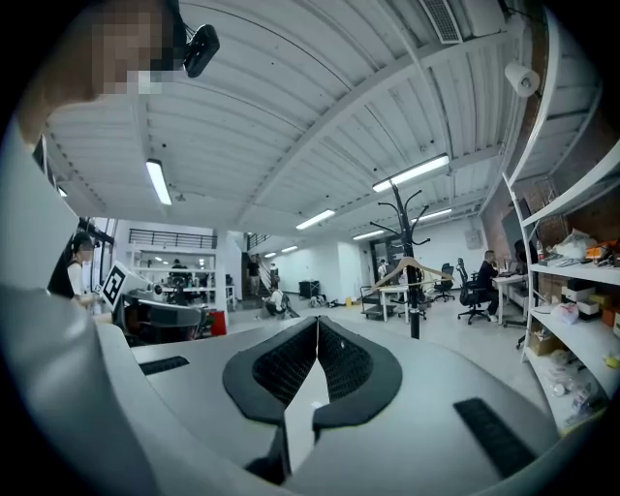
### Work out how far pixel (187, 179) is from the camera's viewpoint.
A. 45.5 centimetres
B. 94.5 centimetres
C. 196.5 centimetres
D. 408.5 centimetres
C

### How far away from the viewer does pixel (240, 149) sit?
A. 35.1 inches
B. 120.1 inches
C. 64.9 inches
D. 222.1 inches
C

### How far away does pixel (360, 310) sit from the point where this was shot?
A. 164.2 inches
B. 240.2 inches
A

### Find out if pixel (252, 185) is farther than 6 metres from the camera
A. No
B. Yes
A

